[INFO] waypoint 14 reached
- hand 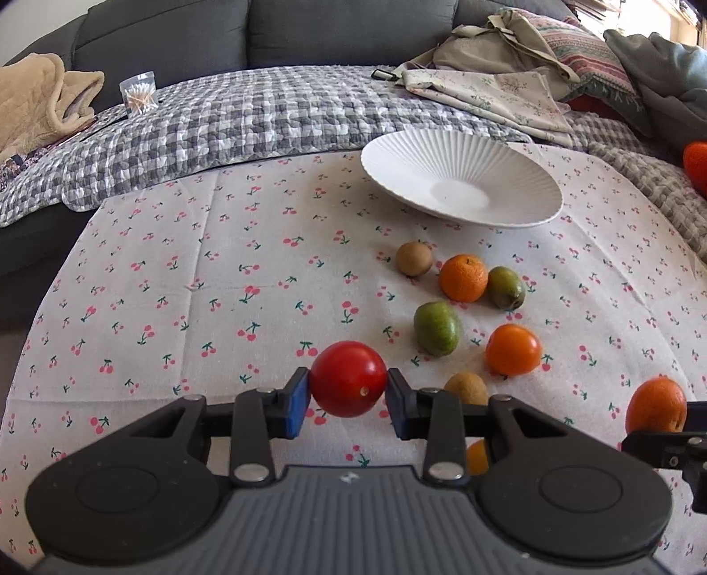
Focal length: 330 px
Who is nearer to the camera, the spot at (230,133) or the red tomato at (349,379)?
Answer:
the red tomato at (349,379)
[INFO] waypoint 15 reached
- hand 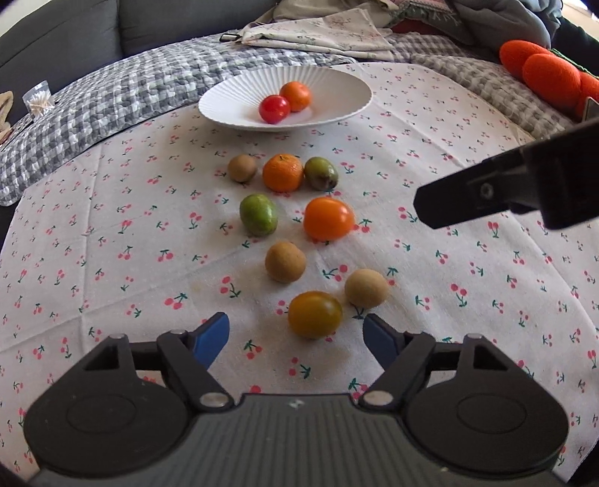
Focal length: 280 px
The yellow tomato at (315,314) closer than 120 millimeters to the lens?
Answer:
no
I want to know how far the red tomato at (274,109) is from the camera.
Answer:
approximately 300 millimeters
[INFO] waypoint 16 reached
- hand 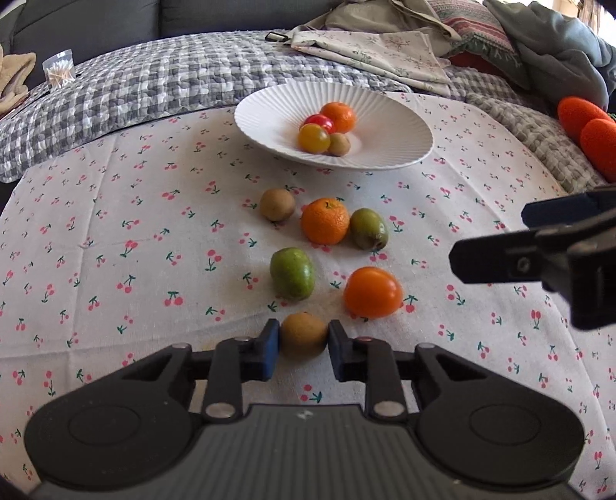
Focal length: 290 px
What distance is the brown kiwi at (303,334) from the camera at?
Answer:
approximately 145 millimeters
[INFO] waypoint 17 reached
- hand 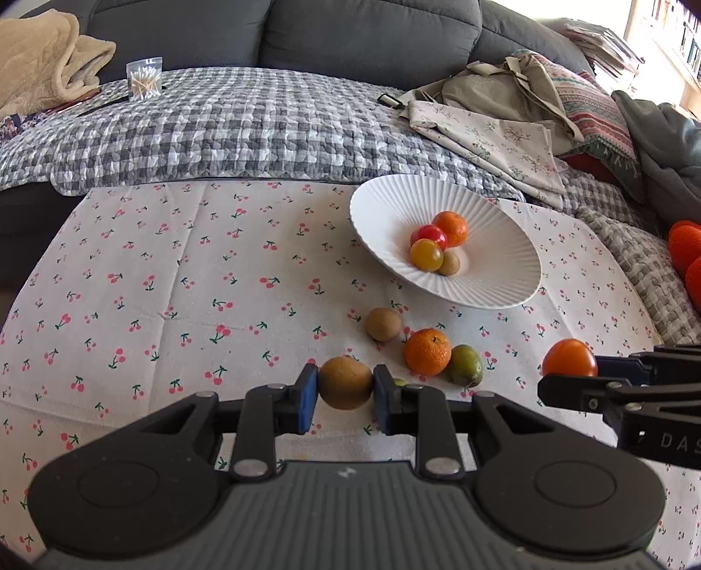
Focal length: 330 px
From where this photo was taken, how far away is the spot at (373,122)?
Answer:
approximately 461 millimeters
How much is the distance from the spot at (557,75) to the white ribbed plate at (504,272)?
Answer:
approximately 725 millimeters
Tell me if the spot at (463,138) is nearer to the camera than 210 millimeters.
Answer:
no
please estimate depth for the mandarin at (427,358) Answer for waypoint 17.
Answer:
approximately 234 millimeters
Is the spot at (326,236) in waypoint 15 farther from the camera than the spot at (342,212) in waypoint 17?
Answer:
no
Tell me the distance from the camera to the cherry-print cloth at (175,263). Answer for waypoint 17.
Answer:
approximately 281 millimeters
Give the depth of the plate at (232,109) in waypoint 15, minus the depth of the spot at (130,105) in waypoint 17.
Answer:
-83 millimeters
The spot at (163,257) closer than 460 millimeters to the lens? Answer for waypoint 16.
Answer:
yes
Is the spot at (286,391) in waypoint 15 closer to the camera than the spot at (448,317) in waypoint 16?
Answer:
yes
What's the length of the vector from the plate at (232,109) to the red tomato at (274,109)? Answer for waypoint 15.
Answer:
approximately 63 millimeters
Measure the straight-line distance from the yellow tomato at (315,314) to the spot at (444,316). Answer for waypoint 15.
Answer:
approximately 92 millimeters
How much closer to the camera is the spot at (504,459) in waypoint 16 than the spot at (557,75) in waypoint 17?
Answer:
541 millimeters
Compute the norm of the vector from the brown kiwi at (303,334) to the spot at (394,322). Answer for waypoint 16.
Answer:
approximately 72 millimeters
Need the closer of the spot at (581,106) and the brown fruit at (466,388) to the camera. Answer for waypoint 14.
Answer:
the brown fruit at (466,388)
